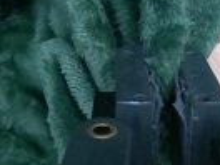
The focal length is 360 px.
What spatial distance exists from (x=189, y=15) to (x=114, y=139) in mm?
45

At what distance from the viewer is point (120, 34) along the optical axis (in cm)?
10.8

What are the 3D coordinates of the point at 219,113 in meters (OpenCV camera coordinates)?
(0.023, 0.007, 0.077)

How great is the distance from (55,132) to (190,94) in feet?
0.156

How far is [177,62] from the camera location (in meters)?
0.093

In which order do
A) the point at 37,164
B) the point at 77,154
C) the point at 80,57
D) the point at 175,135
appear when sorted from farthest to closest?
the point at 37,164 > the point at 80,57 > the point at 175,135 > the point at 77,154

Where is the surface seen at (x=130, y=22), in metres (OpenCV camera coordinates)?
(0.006, -0.018, 0.106)

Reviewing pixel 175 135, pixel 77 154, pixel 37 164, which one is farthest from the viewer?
pixel 37 164

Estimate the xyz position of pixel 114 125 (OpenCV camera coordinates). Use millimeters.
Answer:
(1, 8, 73)

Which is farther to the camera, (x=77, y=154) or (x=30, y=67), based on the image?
(x=30, y=67)

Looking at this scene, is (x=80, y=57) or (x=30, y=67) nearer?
(x=80, y=57)

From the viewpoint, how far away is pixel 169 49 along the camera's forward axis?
3.70 inches

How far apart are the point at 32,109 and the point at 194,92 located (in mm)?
77

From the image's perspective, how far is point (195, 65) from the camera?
0.302ft

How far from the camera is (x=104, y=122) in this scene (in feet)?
0.243

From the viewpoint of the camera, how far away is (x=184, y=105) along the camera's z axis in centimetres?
8.4

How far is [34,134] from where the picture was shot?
13.7 cm

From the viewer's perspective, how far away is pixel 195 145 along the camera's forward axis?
0.079 metres

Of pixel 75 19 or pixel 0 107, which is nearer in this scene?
pixel 75 19

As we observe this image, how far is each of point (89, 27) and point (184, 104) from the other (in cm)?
3.5

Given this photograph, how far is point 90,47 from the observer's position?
10.1 centimetres
